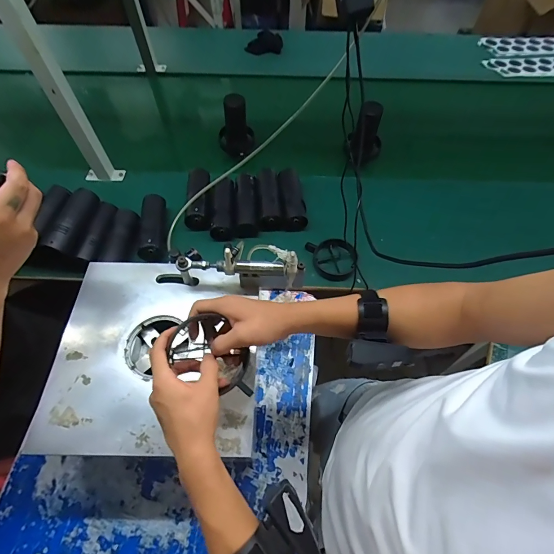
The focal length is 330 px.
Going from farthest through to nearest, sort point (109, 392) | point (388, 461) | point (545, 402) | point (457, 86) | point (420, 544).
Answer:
point (457, 86) → point (109, 392) → point (388, 461) → point (420, 544) → point (545, 402)

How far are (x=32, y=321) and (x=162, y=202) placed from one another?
0.447 m

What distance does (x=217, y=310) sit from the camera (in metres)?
0.410

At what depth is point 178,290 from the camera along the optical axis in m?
0.561

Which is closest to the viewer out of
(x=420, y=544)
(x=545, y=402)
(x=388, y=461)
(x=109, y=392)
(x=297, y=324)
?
(x=545, y=402)

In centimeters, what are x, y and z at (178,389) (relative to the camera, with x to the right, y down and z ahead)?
(-10.3, 11.8, 34.9)

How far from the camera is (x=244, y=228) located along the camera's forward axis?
76.8cm

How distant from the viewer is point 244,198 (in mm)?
800

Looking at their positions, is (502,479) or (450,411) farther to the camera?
(450,411)

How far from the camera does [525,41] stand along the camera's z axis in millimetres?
1253

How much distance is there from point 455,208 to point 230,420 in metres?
0.836

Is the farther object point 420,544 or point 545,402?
point 420,544

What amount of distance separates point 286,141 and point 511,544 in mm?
1012

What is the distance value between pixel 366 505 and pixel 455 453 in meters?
0.129

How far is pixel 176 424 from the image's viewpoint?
0.334 metres

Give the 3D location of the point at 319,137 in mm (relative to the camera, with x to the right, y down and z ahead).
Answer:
(126, -411, 980)

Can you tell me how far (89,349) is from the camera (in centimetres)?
50.6

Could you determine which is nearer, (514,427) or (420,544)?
(514,427)

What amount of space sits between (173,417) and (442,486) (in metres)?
0.246

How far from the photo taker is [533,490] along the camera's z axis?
0.615 ft

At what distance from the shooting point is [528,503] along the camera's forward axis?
187 millimetres

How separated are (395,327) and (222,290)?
28.7cm

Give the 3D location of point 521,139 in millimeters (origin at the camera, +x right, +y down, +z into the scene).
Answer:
(738, -414, 1005)
